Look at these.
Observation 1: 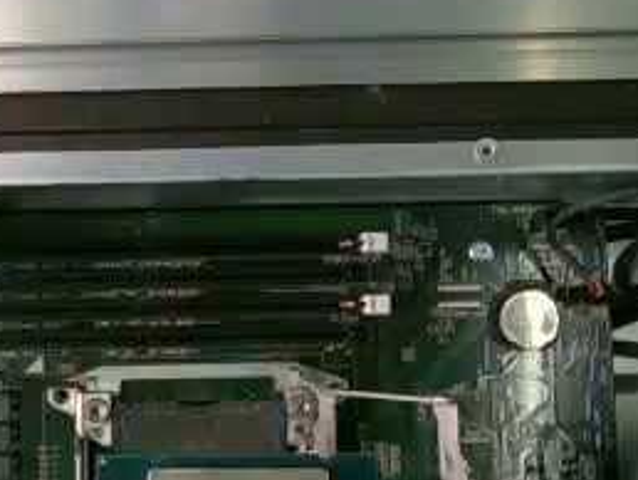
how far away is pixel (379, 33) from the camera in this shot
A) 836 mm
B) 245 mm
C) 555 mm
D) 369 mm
D
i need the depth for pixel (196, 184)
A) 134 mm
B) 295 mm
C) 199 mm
C
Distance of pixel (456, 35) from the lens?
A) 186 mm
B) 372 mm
B
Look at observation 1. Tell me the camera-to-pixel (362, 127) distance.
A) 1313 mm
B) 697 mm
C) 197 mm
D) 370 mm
C
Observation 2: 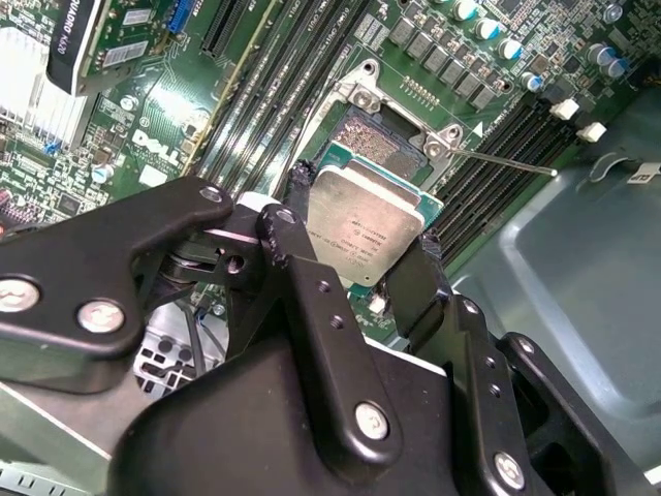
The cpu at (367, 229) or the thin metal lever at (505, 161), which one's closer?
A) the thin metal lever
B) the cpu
B
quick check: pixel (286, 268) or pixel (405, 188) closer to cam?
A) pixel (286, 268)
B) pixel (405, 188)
A
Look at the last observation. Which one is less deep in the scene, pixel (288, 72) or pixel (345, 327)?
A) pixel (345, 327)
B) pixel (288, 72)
A
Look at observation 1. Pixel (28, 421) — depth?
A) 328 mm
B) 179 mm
A
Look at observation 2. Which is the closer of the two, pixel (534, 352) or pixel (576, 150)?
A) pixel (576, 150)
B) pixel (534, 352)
B
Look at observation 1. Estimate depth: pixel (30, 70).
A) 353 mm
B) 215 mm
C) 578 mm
A
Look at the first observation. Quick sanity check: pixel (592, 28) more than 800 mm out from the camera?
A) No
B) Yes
A
